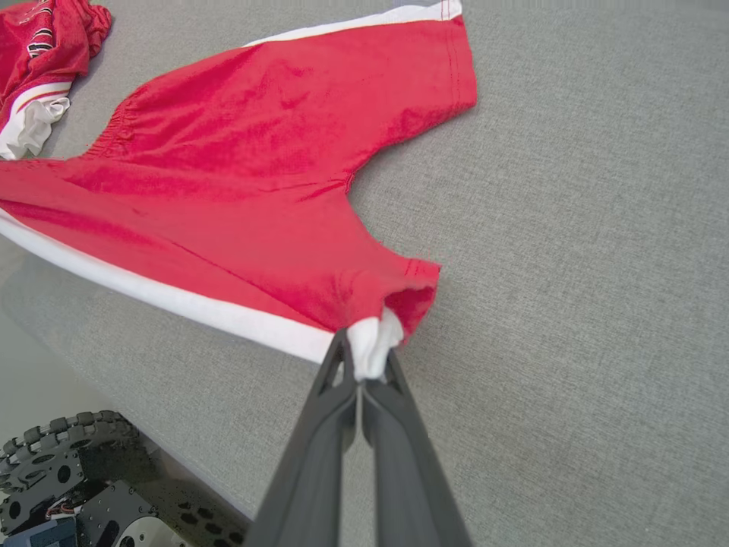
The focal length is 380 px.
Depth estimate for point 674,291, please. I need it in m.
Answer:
0.212 metres
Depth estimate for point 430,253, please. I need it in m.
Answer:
0.247 metres
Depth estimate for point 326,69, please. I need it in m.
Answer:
0.315 metres
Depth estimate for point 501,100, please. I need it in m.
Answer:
0.286 metres
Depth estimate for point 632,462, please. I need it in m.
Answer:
0.187 metres
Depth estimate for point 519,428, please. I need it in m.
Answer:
0.204 metres
